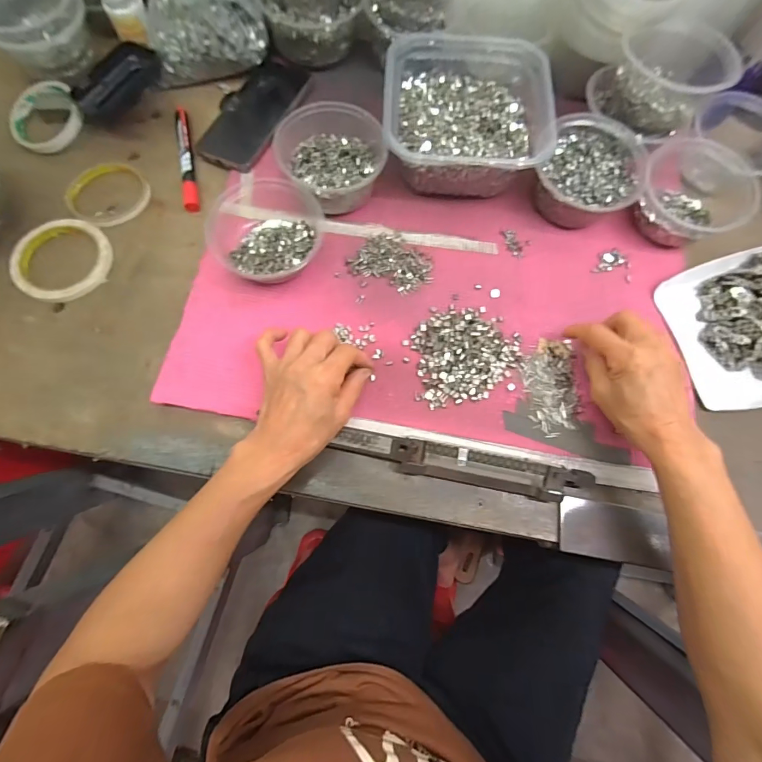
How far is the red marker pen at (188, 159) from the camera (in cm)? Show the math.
Opposite edges: (182, 108), (192, 213)
Physical size across the view ≈ 12.5 cm
Apparent size = √((192 - 182)² + (213 - 108)²) = 105 px
Focal length ≈ 400 px
Distance = focal length · physical size / apparent size = 400 · 12.5 / 105 = 47.6 cm
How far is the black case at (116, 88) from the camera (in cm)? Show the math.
Opposite edges: (84, 119), (153, 50)
Physical size across the view ≈ 11.9 cm
Apparent size = √((153 - 84)² + (119 - 50)²) = 98 px
Distance = focal length · physical size / apparent size = 400 · 11.9 / 98 = 48.6 cm
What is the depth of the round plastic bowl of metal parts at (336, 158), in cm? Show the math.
Opposite edges: (274, 156), (387, 156)
Physical size across the view ≈ 12.3 cm
Apparent size = 387 - 274 = 113 px
Distance = focal length · physical size / apparent size = 400 · 12.3 / 113 = 43.5 cm
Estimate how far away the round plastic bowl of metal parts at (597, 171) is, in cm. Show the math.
Opposite edges: (587, 112), (587, 227)
Physical size across the view ≈ 12.7 cm
Apparent size = 227 - 112 = 115 px
Distance = focal length · physical size / apparent size = 400 · 12.7 / 115 = 44.2 cm
